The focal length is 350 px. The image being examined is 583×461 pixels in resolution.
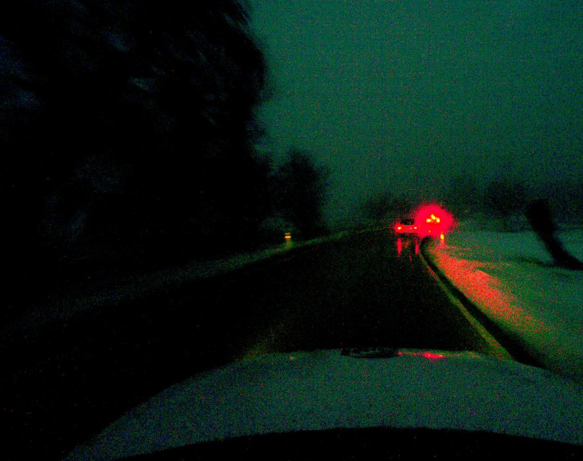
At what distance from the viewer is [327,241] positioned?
21.3 meters

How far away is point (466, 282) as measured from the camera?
7323 millimetres

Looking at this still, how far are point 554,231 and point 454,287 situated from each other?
440 centimetres

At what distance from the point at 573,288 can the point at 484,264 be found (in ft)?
8.92

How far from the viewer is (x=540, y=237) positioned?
347 inches

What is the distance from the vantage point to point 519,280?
6642mm

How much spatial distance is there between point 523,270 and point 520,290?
275cm

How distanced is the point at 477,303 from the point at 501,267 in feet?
11.7

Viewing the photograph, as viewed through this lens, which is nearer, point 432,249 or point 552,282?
point 552,282

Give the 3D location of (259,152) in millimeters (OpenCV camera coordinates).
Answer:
(-863, -2410, 11325)

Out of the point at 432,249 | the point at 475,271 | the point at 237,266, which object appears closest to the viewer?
the point at 475,271

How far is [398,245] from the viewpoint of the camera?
84.5ft

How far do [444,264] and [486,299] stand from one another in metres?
4.58

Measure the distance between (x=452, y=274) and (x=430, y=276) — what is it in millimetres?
653

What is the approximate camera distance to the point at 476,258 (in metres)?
10.2

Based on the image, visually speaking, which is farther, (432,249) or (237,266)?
(432,249)

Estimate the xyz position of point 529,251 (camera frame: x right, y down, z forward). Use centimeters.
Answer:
(961, 85, 1253)

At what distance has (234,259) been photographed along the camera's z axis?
1468cm

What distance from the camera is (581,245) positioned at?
13736mm

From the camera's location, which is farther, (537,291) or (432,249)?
(432,249)

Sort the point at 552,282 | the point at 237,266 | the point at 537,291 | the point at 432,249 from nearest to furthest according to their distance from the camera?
1. the point at 537,291
2. the point at 552,282
3. the point at 237,266
4. the point at 432,249

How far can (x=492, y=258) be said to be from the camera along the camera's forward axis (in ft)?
35.2

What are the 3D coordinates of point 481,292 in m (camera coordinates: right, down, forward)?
(3.66, 1.18, 6.20)
